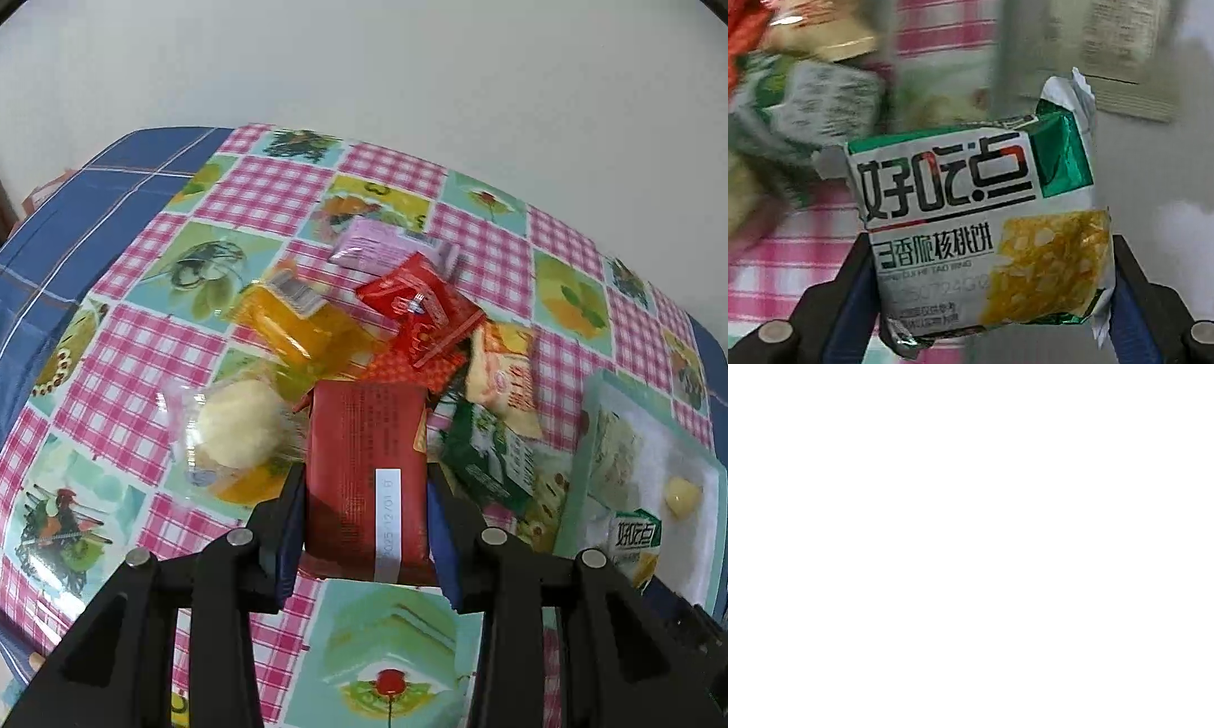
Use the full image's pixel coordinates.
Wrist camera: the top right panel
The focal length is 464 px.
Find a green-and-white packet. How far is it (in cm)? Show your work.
Location: (984, 216)
Endpoints: (875, 268), (1096, 198)
Apparent size = √((1096 − 875)² + (268 − 198)²) = 232 px
Actual size ≈ 5.2 cm
Depth = focal length × actual size ÷ apparent size = 464 × 5.2 ÷ 232 = 10.4 cm
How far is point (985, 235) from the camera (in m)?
0.099
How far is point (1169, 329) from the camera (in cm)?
7.6
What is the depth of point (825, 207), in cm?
19.5
